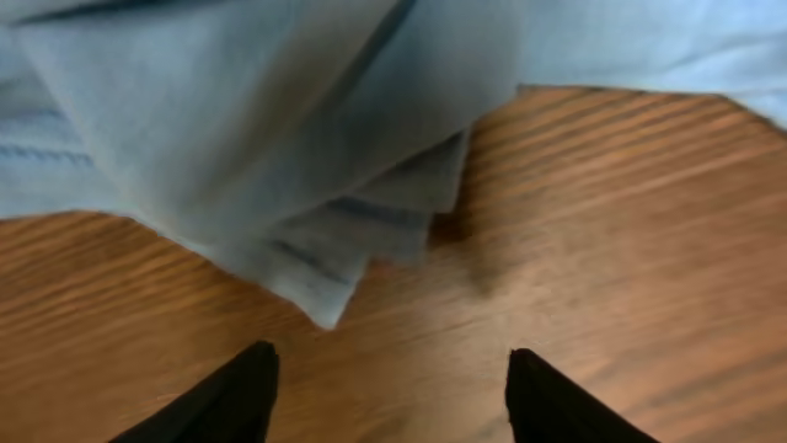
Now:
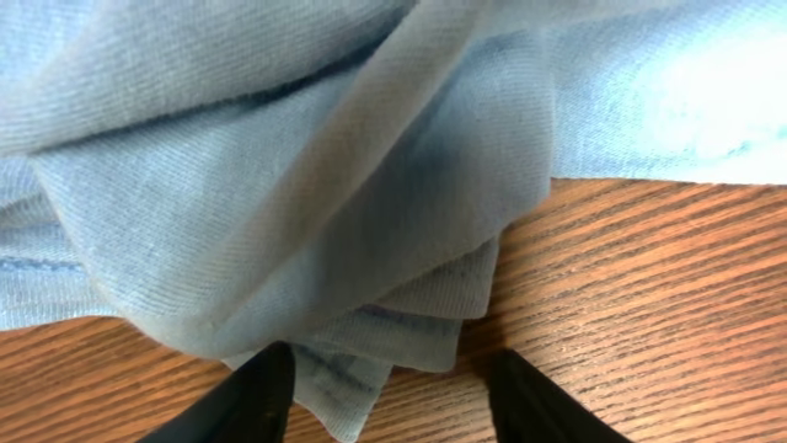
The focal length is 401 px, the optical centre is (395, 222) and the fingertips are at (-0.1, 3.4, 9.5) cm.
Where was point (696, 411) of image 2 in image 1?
[629, 300]
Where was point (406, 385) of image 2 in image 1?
[380, 280]
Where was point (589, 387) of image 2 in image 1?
[542, 280]
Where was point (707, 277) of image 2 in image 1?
[649, 182]
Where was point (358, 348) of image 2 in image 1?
[336, 241]
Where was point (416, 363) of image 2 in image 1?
[389, 258]
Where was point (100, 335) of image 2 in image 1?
[86, 235]
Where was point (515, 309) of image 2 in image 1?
[480, 210]
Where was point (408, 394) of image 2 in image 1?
[381, 288]
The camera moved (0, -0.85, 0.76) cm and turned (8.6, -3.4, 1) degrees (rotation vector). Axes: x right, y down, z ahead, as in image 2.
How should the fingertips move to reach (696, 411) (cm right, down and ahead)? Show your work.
In image 1: (629, 300)
Lens distortion: small
Corrected for the turn = (629, 300) rotated by (-8.6, 3.4, -1) degrees = (675, 365)
Parallax in y = 365 - 411 = -46 px
Pixels from centre = 365 - 222 = 143 px
Depth = (focal length * move down - pixels from centre * move ahead) / parallax = (401 * (-0.85) - 143 * 0.76) / (-46) = (-340.85 - 108.68) / (-46) = -449.53 / (-46) = 9.8 cm
Right of the camera ≈ 7.5 cm
Down from the camera ≈ 4.7 cm
Offset = (right, down, depth) - fingertips = (7.5, 4.7, 9.8) - (-0.1, 3.4, 9.5) = (7.6, 1.3, 0.3) cm
Between the fingers? no
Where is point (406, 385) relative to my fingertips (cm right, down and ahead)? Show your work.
In image 1: (380, 280)
Lens distortion: small
Corrected for the turn = (380, 280) rotated by (-8.6, 3.4, -1) degrees = (405, 343)
Parallax in y = 343 - 385 = -42 px
Pixels from centre = 343 - 222 = 121 px
Depth = (focal length * move down - pixels from centre * move ahead) / parallax = (401 * (-0.85) - 121 * 0.76) / (-42) = (-340.85 - 91.96) / (-42) = -432.81 / (-42) = 10.3 cm
Right of the camera = (x - centre x) * depth / focal length = (406 - 395) * 10.3 / 401 = 0.3 cm
Down from the camera = (y - centre y) * depth / focal length = (385 - 222) * 10.3 / 401 = 4.2 cm
Offset = (right, down, depth) - fingertips = (0.3, 4.2, 10.3) - (-0.1, 3.4, 9.5) = (0.4, 0.8, 0.8) cm
Between the fingers? maybe
